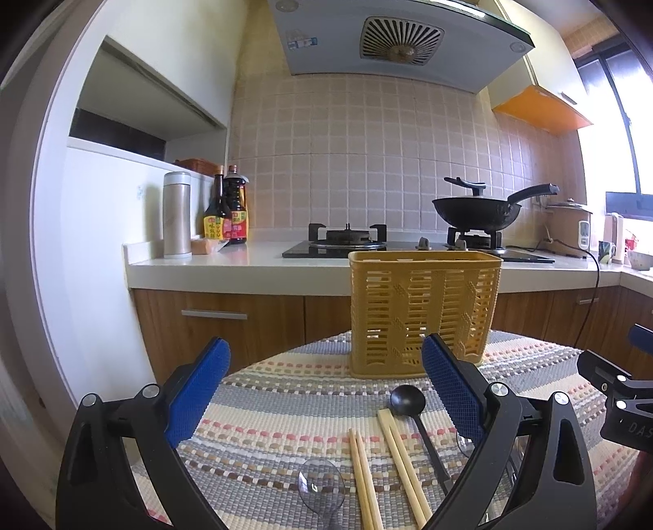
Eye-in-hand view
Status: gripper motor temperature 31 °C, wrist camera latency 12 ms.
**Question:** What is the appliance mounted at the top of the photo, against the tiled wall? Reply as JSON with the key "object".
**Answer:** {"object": "range hood"}

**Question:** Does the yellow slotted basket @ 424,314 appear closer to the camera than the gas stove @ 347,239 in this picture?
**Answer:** yes

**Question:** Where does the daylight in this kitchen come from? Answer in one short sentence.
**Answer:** Bright daylight comes in through the window on the right.

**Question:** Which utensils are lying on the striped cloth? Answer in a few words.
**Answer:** Spoons and chopsticks

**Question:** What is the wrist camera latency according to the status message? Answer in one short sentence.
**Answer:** The wrist camera latency is 12 ms.

